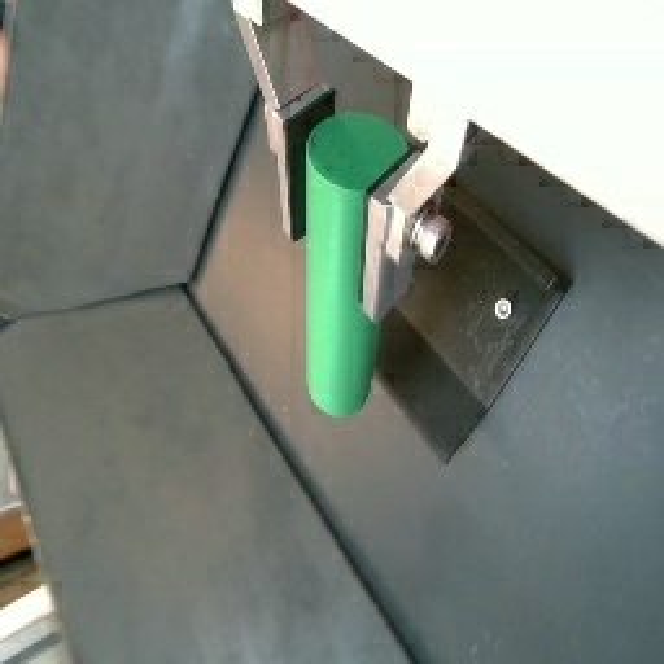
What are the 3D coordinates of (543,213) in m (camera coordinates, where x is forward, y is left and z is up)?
(0.246, -0.134, 0.054)

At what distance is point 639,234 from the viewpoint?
219 mm

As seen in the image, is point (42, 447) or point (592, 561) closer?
point (592, 561)

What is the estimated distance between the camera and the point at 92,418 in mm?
398

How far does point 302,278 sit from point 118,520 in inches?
9.03

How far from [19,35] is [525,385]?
0.47 meters

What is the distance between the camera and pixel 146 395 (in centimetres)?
40.3

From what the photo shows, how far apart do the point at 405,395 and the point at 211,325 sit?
0.800 ft

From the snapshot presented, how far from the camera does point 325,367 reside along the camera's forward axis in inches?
6.87

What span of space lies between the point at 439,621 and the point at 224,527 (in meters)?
0.18

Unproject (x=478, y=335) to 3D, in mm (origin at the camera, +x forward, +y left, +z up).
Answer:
(264, -101, -2)

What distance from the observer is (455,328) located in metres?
0.27

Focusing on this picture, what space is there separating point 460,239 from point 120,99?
1.060 feet

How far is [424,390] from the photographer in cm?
27.0

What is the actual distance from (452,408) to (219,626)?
22.3 cm

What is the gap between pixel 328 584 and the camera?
12.73 inches

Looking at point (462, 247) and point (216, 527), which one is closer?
point (462, 247)

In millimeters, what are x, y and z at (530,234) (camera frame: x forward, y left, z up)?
(251, -128, 45)

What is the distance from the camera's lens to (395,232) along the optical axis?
10.8 centimetres

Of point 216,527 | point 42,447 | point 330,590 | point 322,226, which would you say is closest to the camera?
point 322,226

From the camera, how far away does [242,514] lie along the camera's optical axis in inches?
13.79

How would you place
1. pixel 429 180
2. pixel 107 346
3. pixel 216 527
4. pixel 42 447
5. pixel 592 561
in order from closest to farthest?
pixel 429 180
pixel 592 561
pixel 216 527
pixel 42 447
pixel 107 346

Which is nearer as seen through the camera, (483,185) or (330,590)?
(483,185)
